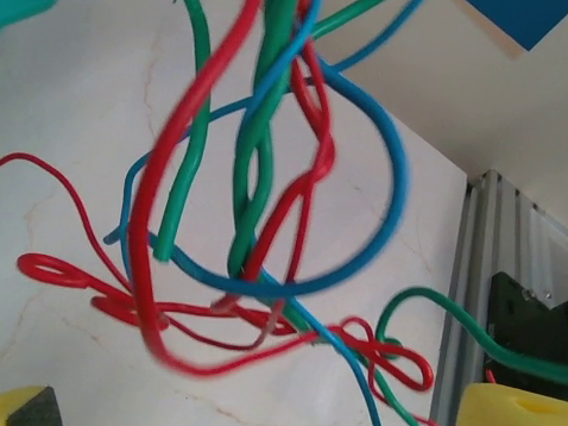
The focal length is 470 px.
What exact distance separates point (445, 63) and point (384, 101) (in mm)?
85

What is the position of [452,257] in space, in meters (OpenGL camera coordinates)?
(0.153, -0.041, -0.437)

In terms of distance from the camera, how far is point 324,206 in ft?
1.25

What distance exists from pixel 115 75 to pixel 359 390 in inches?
11.00

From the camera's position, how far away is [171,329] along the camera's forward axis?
0.24 m

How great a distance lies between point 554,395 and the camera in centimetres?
33.3

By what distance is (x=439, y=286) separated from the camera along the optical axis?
0.40 m

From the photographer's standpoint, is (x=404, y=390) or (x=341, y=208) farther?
(x=341, y=208)

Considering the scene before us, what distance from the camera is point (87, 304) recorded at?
225 mm

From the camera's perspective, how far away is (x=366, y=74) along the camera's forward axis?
0.62 meters

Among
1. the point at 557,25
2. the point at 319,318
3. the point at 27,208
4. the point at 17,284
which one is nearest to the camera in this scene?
the point at 17,284

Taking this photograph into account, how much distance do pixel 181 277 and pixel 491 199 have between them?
17.07 inches

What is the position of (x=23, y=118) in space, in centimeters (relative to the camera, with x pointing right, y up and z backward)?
(-15.9, 5.8, -27.5)

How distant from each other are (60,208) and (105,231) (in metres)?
0.03

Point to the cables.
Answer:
(260,189)

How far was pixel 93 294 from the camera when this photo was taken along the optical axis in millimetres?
230

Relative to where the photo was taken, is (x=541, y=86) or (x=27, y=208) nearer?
(x=27, y=208)

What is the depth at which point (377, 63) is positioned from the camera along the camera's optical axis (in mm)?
611
